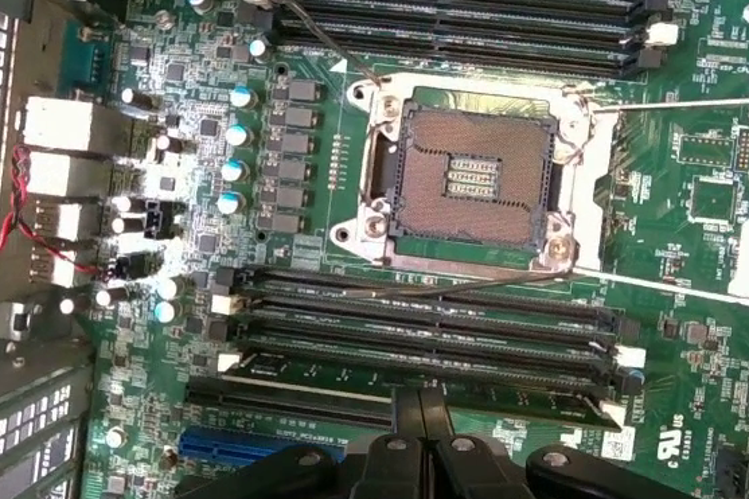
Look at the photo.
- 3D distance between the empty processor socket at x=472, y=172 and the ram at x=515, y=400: 86 millimetres
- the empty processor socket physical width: 58 millimetres
